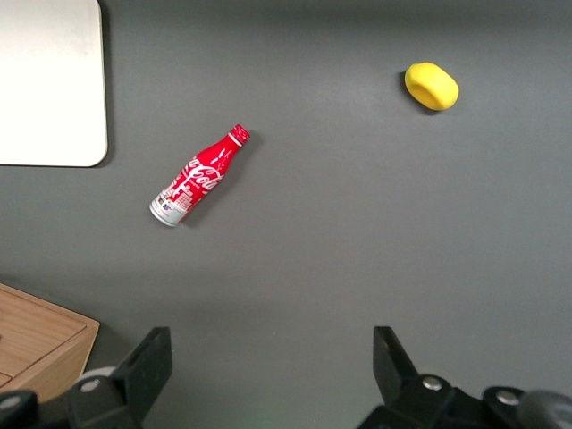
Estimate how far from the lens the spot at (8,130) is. 0.555m
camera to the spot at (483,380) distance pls 0.607m
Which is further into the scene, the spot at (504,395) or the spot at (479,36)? the spot at (479,36)
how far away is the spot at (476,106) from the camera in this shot 0.548m
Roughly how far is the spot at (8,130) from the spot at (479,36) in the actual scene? 0.769m
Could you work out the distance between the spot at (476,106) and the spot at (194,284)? 0.548m
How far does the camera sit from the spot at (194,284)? 0.584m
